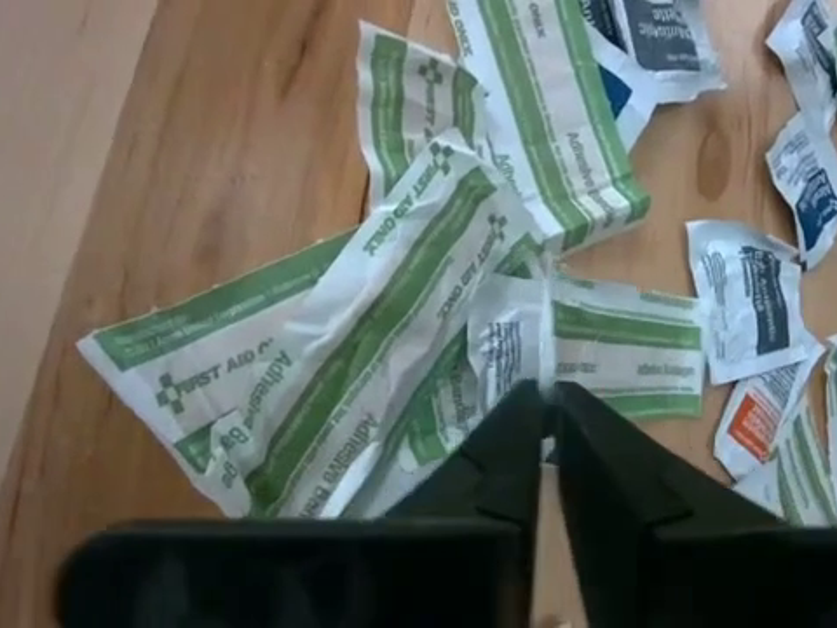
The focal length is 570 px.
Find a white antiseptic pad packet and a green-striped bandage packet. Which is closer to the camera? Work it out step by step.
White antiseptic pad packet: at (747, 273), depth ≈ 18.5 cm
Green-striped bandage packet: at (557, 149), depth ≈ 13.9 cm
Compare the depths: 13.9 < 18.5
Closer: green-striped bandage packet
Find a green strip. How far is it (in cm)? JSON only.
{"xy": [138, 341], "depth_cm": 9.0}
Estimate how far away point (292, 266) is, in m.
0.104
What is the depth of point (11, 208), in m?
0.083
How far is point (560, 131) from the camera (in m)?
0.139
